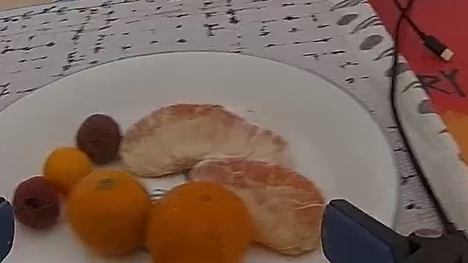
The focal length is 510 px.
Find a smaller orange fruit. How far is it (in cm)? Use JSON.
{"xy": [64, 165], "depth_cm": 23.9}
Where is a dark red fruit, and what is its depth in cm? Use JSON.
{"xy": [38, 202], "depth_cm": 22.4}
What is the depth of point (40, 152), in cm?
26.3
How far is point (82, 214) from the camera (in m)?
0.202
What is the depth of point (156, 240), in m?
0.185
